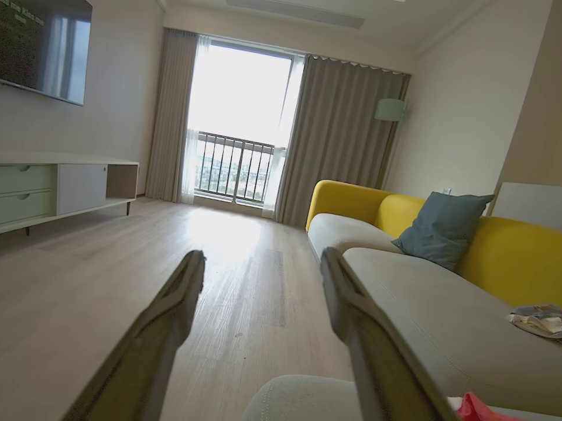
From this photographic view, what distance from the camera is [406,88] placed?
350.7cm

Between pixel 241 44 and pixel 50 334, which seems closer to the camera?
pixel 50 334

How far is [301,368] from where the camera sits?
3.510 feet

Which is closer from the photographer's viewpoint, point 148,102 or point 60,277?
point 60,277

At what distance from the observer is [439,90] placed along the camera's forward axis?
2764 mm

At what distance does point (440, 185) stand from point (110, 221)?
105.96 inches

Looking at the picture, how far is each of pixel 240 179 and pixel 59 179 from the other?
90.50 inches

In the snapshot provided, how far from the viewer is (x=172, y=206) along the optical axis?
10.757 ft

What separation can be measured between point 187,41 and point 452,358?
379.1 cm

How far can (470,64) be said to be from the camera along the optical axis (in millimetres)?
2347

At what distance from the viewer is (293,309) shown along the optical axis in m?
1.50

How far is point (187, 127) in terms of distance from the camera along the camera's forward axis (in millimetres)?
3421

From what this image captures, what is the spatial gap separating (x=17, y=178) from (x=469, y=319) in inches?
77.42

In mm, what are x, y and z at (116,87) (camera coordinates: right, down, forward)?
(-1508, -1131, 2546)

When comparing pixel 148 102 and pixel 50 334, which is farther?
pixel 148 102

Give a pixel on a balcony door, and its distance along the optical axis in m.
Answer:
(237, 117), 3.644 m

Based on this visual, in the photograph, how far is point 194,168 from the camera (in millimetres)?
3646

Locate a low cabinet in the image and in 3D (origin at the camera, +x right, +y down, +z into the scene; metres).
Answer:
[3, 187], at (-1.305, -0.109, 1.249)

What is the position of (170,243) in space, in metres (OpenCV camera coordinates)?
(-0.801, 0.243, 2.066)
